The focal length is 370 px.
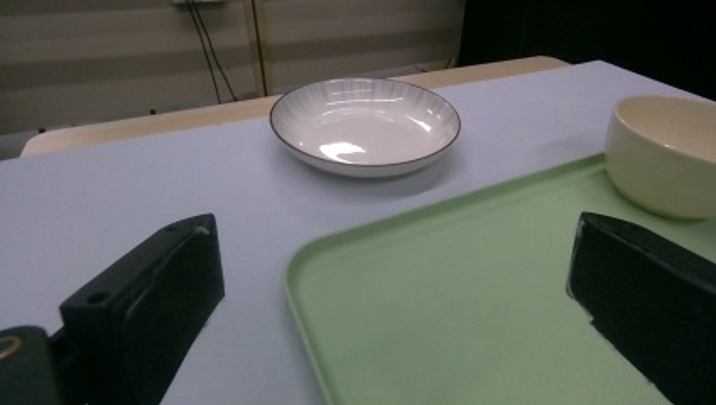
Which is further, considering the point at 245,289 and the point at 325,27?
the point at 325,27

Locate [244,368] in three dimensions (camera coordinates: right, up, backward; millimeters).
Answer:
(-58, -86, -188)

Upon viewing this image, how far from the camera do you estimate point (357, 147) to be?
351 mm

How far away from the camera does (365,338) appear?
199mm

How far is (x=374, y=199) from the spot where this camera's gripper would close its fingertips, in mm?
186

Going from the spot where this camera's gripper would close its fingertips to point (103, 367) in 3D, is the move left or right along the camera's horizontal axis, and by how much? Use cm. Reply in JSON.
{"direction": "left", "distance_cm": 4.9}

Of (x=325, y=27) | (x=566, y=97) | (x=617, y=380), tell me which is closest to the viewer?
(x=617, y=380)

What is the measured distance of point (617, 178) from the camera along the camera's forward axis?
29.2cm

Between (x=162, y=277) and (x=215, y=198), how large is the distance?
242mm

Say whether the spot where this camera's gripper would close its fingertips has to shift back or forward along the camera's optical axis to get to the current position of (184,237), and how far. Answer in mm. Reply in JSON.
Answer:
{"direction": "back", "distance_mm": 38}

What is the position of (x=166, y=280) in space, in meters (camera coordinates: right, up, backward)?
(-0.035, -0.014, -0.066)

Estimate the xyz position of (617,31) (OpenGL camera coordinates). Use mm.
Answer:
(620, 406, -861)

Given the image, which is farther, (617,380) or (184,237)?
(617,380)

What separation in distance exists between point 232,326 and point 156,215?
123 mm

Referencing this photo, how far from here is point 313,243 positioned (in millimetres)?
239

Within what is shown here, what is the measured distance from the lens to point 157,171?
320 mm

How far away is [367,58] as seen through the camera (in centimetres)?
159.6

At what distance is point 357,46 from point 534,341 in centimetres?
154.0

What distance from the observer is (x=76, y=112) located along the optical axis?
1248 mm

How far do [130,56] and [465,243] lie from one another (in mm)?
1376

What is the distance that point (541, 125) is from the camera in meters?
0.406

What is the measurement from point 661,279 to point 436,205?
21.2 cm

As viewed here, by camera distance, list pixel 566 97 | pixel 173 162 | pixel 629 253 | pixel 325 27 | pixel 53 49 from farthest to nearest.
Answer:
pixel 325 27, pixel 53 49, pixel 566 97, pixel 173 162, pixel 629 253

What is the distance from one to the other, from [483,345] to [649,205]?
191 mm

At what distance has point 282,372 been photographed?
18.8 cm

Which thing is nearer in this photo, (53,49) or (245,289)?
(245,289)

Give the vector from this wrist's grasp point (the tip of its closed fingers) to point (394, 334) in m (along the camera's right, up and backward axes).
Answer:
(0.010, -0.067, -0.089)
